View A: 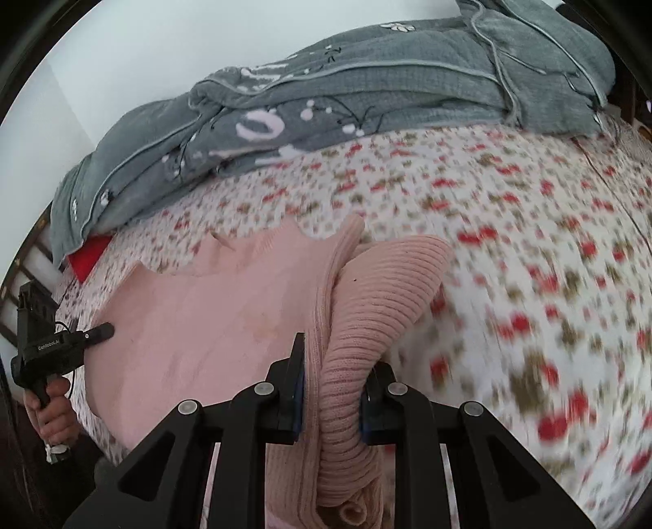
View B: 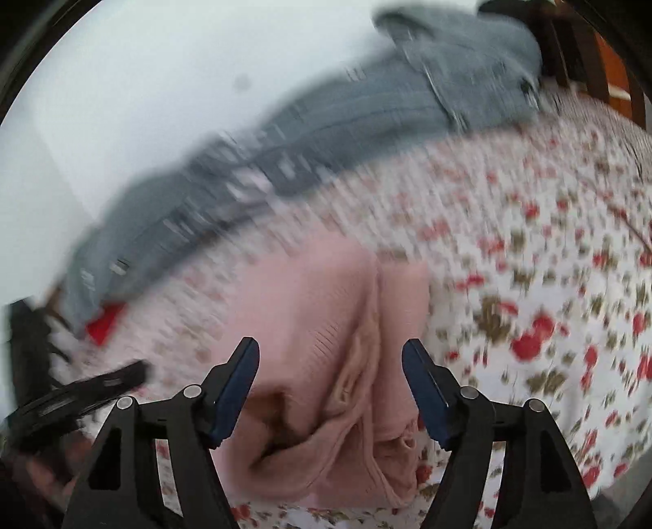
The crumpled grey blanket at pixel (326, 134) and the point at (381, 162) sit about 0.124 m from each other.
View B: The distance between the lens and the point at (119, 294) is 0.659 m.
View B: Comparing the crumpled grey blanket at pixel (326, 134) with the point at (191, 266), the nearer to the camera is the crumpled grey blanket at pixel (326, 134).
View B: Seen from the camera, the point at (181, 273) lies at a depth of 0.626 m.
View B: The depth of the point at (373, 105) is 0.397 m.
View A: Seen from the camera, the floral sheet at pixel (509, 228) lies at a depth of 0.188 m.
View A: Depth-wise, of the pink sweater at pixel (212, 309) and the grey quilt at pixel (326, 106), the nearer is the pink sweater.
